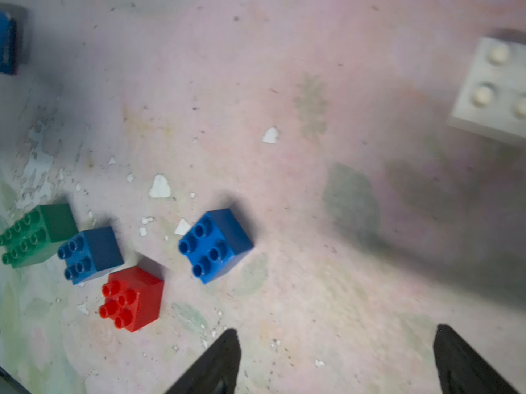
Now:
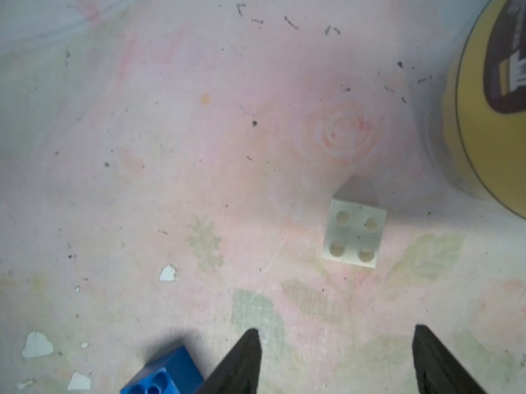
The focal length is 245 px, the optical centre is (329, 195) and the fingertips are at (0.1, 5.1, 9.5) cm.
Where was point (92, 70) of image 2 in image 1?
out of view
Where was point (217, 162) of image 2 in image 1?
[339, 13]
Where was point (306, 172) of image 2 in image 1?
[442, 24]
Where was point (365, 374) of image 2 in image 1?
[473, 300]
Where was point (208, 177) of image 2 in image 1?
[327, 31]
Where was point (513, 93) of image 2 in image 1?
out of view
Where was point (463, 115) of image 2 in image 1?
out of view
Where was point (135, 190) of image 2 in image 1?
[256, 45]
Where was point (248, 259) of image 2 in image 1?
[353, 129]
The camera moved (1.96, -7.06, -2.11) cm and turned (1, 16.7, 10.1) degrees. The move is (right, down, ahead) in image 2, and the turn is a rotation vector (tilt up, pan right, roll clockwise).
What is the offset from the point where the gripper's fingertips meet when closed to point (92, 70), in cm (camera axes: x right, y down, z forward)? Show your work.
In image 1: out of view, so can't triangulate
Estimated depth ≈ 15.3 cm
Right of the camera ≈ -14.8 cm
Down from the camera ≈ -7.3 cm
From the fingertips = (right, down, depth) − fingertips = (-14.8, -7.3, 15.3) − (0.1, 5.1, 9.5) = (-14.9, -12.4, 5.8) cm
Between the fingers? no
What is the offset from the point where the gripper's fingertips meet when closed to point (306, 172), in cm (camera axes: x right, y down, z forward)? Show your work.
In image 1: (442, 24)
Lens distortion: small
Without the rotation = (442, 24) rotated by (-1, -16.7, -10.1) degrees = (335, 32)
Parallax in y = 32 − 172 = -140 px
Pixels from centre = 32 − 195 = -163 px
Depth = (focal length × move down − pixels from centre × move ahead) / parallax = (245 × (-7.06) − (-163) × (-2.11)) / (-140) = (-1729.7 − 343.93) / (-140) = -2073.63 / (-140) = 14.8 cm
Right of the camera = (x − centre x) × depth / focal length = (306 − 329) × 14.8 / 245 = -1.4 cm
Down from the camera = (y − centre y) × depth / focal length = (172 − 195) × 14.8 / 245 = -1.4 cm
From the fingertips = (right, down, depth) − fingertips = (-1.4, -1.4, 14.8) − (0.1, 5.1, 9.5) = (-1.5, -6.5, 5.3) cm
Between the fingers? no
